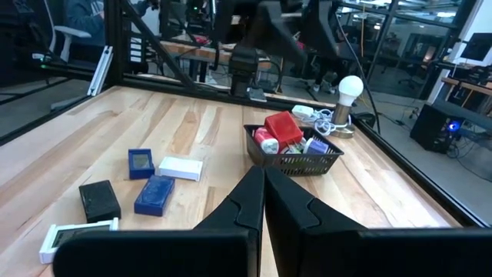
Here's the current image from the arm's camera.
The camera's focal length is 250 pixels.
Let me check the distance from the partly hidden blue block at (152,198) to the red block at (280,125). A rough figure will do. 23 centimeters
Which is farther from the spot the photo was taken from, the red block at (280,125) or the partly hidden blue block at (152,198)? The red block
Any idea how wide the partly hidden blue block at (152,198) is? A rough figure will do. 4 centimeters
